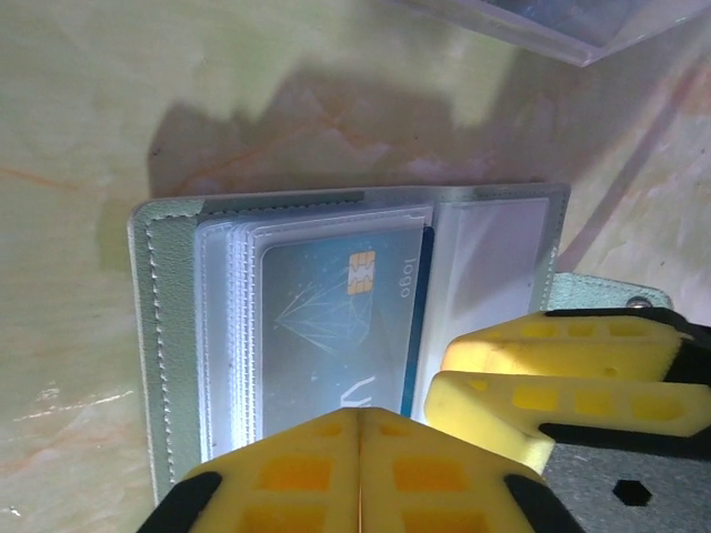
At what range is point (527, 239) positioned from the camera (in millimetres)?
163

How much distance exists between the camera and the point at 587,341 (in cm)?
12.3

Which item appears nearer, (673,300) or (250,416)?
(250,416)

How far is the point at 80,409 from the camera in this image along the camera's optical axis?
94 millimetres

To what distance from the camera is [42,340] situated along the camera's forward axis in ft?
0.28

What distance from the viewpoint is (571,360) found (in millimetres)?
122

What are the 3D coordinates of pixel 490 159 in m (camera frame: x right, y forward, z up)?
(0.046, 0.149, 0.037)

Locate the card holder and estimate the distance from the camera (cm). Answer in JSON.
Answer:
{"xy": [167, 333], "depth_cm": 9.2}

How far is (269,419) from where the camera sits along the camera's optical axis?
109 mm

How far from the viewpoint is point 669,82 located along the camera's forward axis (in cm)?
21.0

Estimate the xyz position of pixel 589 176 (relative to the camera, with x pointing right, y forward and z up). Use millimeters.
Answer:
(103, 192, 40)

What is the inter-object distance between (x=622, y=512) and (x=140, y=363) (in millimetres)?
105

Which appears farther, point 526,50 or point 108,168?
point 526,50

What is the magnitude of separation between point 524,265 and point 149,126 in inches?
5.40

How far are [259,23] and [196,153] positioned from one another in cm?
3.1

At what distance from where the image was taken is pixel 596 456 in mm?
82

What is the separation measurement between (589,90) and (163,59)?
0.16 metres

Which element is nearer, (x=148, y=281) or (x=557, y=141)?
(x=148, y=281)
